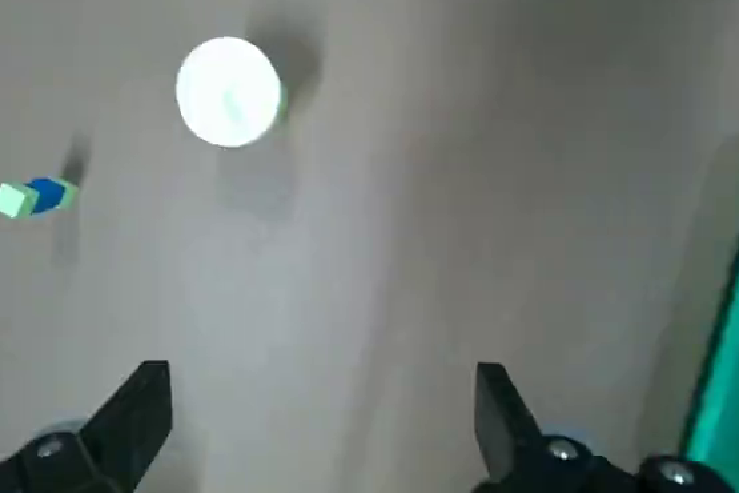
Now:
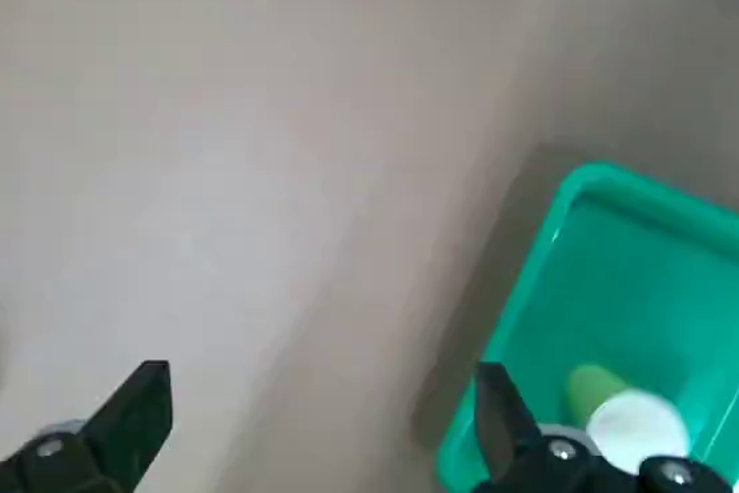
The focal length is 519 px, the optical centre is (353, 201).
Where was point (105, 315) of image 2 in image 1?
[294, 407]
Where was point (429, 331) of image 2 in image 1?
[639, 357]
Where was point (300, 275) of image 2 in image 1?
[494, 326]
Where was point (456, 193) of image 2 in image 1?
[646, 211]
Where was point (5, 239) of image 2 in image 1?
[172, 350]
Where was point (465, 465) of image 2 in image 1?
hidden
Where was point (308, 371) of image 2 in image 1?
hidden
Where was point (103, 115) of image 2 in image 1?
[252, 202]
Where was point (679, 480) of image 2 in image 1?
on the gripper
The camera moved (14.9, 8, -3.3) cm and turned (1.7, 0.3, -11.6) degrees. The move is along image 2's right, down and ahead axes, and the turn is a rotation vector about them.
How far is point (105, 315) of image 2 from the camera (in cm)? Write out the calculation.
Match in image 1: (294, 407)
Lens distortion: small
Corrected for the turn = (294, 407) rotated by (-1.7, -0.3, 11.6) degrees = (248, 408)
Parallax in x = 248 − 105 = 143 px
Pixels from centre = 248 − 353 = -105 px
Depth = (focal length × move right − pixels from centre × move ahead) / parallax = (519 × 14.9 − (-105) × (-3.3)) / 143 = (7733.1 − 346.5) / 143 = 7386.6 / 143 = 51.7 cm
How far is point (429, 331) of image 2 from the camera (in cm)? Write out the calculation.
Match in image 1: (639, 357)
Lens distortion: small
Corrected for the turn = (639, 357) rotated by (-1.7, -0.3, 11.6) degrees = (600, 428)
Parallax in x = 600 − 429 = 171 px
Pixels from centre = 600 − 353 = 247 px
Depth = (focal length × move right − pixels from centre × move ahead) / parallax = (519 × 14.9 − 247 × (-3.3)) / 171 = (7733.1 − (-815.1)) / 171 = 8548.2 / 171 = 50.0 cm
